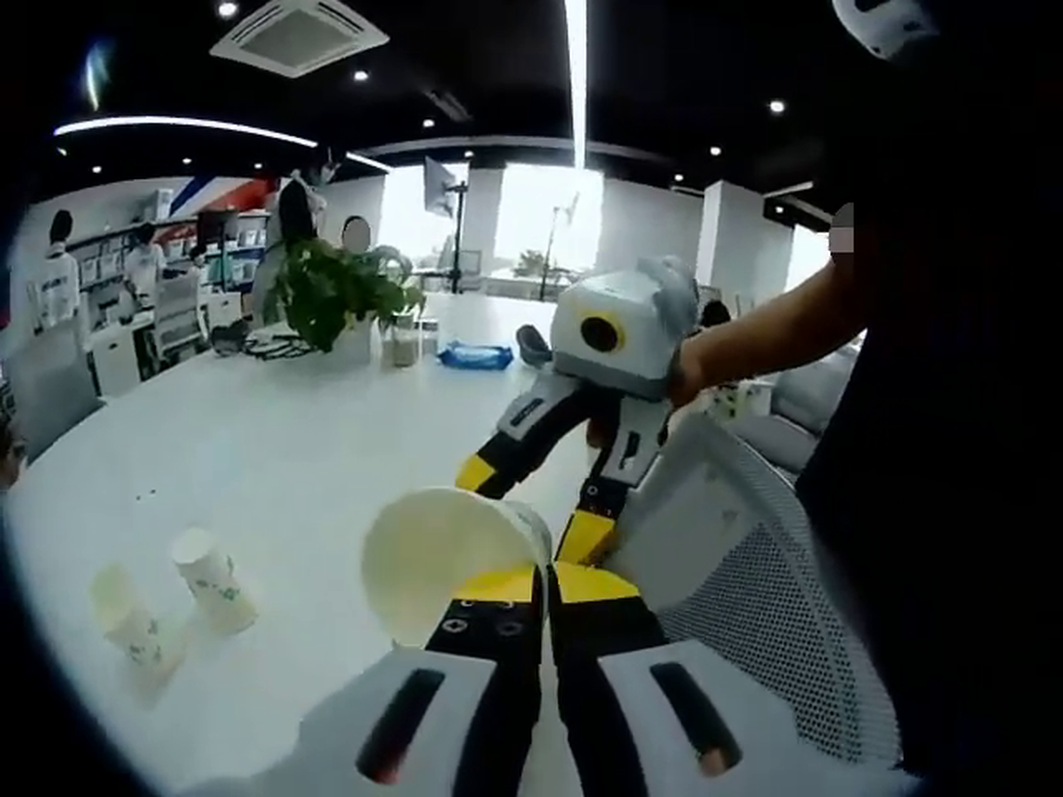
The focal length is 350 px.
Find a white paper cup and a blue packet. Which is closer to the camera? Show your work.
White paper cup: at (435, 562), depth ≈ 11.1 cm
Blue packet: at (477, 354), depth ≈ 83.1 cm
Depths: 11.1 < 83.1
Closer to the camera: white paper cup
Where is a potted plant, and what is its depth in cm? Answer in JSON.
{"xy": [333, 291], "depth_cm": 61.4}
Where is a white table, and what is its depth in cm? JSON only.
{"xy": [299, 449], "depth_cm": 43.3}
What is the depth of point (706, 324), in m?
2.69
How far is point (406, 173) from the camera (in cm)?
485.7
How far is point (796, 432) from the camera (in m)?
1.50
